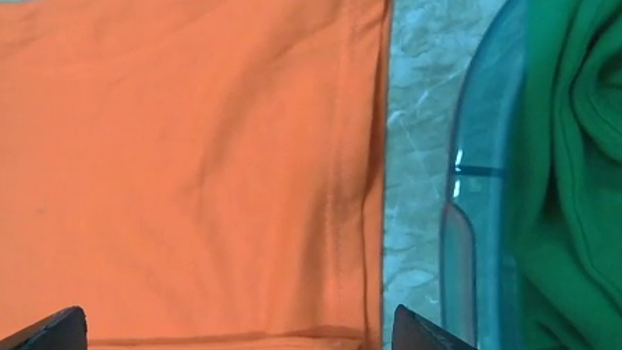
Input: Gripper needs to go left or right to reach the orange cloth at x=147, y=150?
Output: left
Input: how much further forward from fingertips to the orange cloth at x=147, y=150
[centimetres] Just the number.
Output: 14.4
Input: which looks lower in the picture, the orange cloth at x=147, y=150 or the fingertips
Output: the fingertips
